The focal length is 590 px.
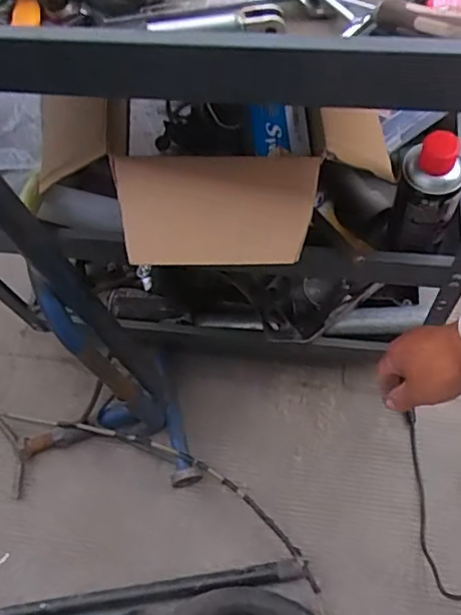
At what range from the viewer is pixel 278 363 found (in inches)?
41.63

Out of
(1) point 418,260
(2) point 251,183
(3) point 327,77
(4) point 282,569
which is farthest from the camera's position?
(4) point 282,569

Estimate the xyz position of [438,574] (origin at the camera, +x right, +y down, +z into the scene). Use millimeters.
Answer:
(313, 398, 906)

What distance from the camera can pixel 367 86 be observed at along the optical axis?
1.354 feet

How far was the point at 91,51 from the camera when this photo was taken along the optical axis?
430mm

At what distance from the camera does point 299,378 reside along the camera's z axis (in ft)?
3.461

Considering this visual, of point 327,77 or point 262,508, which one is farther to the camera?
point 262,508

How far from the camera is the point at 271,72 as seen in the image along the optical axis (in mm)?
418

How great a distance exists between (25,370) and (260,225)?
2.338 feet

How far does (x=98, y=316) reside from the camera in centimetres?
70.3

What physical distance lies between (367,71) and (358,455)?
73.4 cm

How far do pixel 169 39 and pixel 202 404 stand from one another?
71.0cm

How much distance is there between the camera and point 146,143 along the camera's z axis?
710 millimetres

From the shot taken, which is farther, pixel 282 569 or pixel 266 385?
pixel 266 385

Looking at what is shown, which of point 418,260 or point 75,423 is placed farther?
point 75,423

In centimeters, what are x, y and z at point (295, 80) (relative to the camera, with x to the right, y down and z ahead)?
(4.8, -16.8, 42.1)

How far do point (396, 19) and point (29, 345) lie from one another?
3.031ft

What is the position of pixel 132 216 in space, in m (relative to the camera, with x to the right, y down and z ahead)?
(-0.091, -0.086, 0.550)

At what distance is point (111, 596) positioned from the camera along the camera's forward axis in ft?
3.088

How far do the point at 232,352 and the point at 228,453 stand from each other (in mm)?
171

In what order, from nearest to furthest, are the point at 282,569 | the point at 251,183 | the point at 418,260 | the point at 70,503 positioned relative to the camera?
the point at 251,183 → the point at 418,260 → the point at 282,569 → the point at 70,503

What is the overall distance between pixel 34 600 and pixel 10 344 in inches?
17.34

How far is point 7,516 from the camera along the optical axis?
1.022 meters
